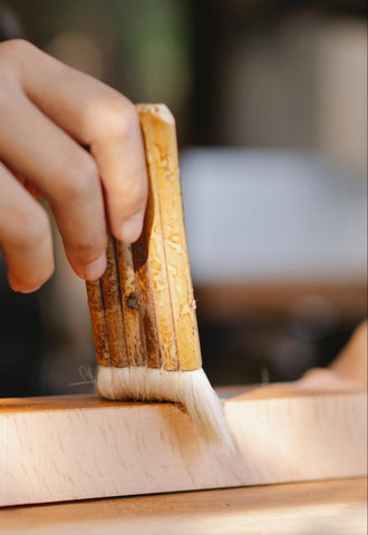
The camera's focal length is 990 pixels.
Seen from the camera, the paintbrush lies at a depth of 40.1cm.
